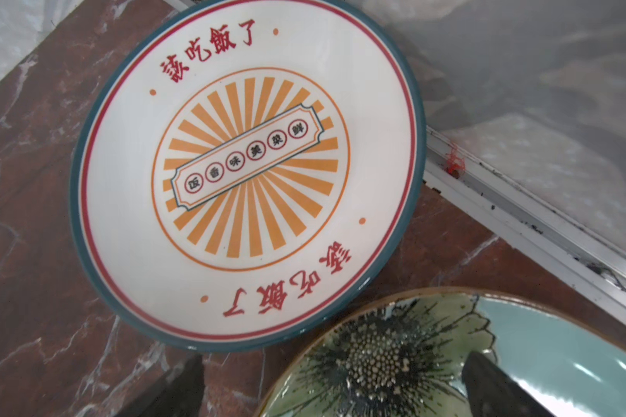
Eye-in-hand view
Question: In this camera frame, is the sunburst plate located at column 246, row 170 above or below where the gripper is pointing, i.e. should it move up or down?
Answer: In the picture, up.

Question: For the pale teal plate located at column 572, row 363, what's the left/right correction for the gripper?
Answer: Around 9.7 cm right.

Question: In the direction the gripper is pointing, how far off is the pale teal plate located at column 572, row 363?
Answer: 0.8 cm from the fingertips.

